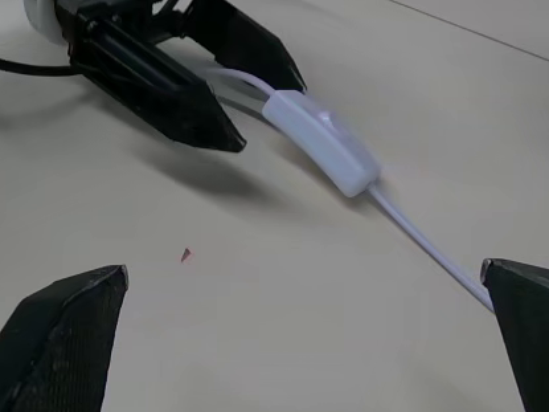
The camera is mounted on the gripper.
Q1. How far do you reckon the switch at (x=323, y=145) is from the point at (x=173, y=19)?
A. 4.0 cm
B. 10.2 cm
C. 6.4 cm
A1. B

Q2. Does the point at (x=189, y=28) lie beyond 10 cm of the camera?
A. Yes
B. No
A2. A

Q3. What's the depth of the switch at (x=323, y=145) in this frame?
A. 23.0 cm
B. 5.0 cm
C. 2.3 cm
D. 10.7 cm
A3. A

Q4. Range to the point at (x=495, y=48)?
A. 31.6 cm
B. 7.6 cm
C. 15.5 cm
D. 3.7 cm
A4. A

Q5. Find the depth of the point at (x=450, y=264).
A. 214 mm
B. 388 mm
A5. A

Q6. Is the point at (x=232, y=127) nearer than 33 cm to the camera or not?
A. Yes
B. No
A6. A

